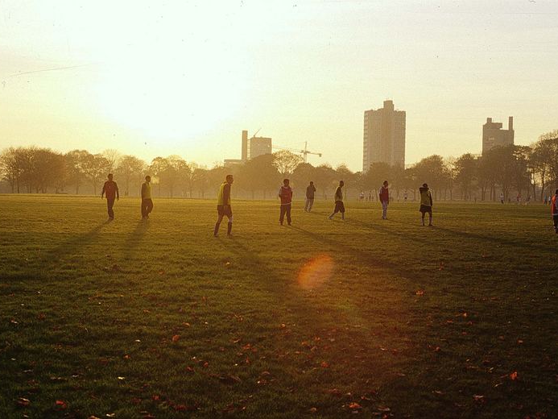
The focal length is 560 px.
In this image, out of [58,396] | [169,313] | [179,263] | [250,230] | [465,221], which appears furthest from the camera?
[465,221]

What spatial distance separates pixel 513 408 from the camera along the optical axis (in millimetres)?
8882

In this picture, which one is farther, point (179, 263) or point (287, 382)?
point (179, 263)

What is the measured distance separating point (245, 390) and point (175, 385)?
46.2 inches

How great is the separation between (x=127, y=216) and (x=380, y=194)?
17167mm

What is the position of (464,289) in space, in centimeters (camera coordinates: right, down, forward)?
(529, 229, 1604)

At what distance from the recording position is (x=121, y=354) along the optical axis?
34.0ft

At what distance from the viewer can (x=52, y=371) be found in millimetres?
9484

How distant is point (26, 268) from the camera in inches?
645

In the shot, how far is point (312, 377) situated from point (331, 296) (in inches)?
213

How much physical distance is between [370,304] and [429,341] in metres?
2.73

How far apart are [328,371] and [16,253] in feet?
42.7

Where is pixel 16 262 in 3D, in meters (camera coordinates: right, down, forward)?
(-8.12, 1.63, 17.20)

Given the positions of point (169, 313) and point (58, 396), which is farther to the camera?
point (169, 313)

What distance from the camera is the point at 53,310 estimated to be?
12.6 meters

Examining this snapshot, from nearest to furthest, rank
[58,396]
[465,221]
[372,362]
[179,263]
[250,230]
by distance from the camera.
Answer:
[58,396] < [372,362] < [179,263] < [250,230] < [465,221]

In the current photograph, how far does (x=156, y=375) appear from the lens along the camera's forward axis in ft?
31.2

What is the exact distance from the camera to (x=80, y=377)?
930cm

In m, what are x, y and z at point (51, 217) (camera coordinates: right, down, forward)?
(-13.93, 0.52, 34.14)

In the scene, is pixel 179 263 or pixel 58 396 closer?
pixel 58 396

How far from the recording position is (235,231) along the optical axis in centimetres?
2835

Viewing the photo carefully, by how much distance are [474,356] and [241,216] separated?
31316mm

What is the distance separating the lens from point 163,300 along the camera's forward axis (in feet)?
46.0
